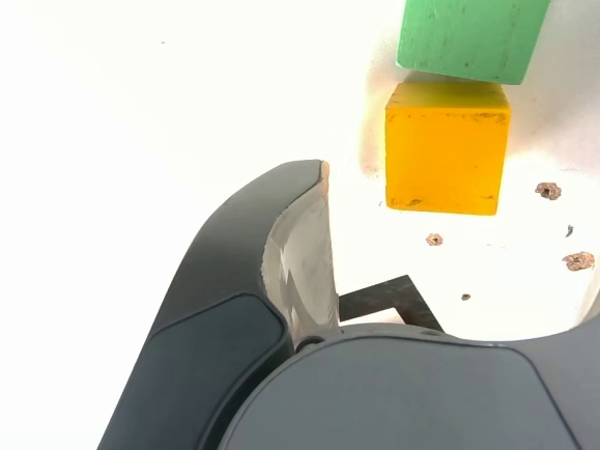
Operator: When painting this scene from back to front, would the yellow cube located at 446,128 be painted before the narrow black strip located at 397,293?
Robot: no
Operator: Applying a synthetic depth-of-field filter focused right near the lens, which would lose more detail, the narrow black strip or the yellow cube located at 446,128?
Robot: the narrow black strip
